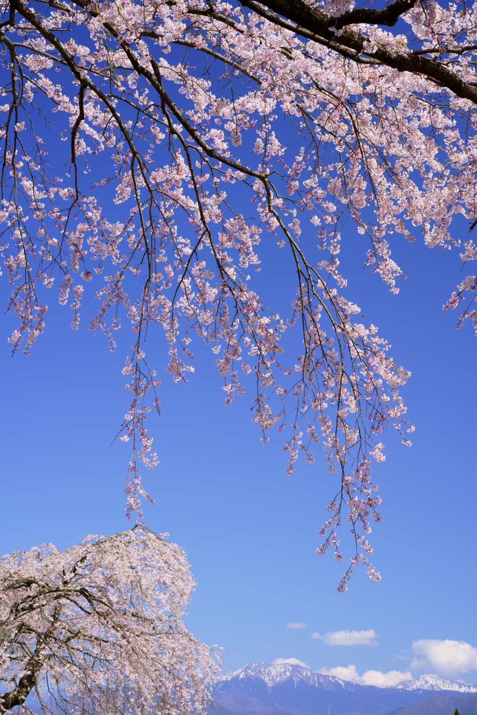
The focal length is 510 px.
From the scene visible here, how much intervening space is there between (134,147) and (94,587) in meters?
6.82

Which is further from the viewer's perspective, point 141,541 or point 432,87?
point 141,541

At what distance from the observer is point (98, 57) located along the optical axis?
4254 millimetres

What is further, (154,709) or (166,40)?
(154,709)

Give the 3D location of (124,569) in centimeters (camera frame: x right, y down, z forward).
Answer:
(-192, 357, 850)

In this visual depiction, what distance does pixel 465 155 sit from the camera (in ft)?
16.4

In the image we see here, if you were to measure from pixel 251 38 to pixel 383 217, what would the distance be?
7.24ft

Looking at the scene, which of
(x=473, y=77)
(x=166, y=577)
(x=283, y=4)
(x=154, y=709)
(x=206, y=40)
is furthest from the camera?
(x=166, y=577)

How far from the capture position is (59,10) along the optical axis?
180 inches

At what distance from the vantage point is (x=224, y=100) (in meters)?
4.88

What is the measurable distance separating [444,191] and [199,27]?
2799mm

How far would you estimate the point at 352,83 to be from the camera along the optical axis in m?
4.13

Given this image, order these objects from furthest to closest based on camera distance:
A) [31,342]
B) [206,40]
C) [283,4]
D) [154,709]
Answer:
[154,709] → [31,342] → [206,40] → [283,4]

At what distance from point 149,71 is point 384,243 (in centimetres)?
273

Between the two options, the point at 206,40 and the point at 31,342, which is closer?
the point at 206,40

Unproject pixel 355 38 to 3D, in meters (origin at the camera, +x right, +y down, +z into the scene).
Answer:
(0.69, -1.88, 2.98)

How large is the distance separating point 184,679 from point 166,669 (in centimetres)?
51

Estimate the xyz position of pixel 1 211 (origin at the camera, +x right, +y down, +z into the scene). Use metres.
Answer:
(-2.80, -1.73, 5.99)

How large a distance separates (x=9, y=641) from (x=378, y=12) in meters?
8.33

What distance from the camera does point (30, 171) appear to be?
5844mm

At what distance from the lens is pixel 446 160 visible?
5086 millimetres

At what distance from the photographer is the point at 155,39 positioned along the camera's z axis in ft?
14.1

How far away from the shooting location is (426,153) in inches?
198
